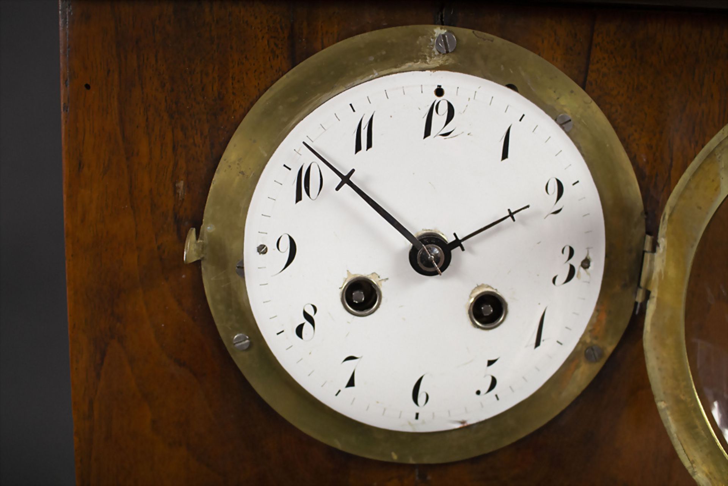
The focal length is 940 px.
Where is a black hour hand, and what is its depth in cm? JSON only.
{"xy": [480, 230], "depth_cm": 26.1}
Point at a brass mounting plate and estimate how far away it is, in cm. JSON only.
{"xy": [363, 69], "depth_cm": 25.7}
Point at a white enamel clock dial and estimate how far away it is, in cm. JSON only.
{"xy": [432, 197], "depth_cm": 26.2}
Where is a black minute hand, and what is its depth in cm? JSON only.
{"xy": [367, 199], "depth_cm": 25.5}
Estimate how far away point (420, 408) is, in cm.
26.9
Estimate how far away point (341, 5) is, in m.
0.259
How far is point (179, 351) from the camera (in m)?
0.269
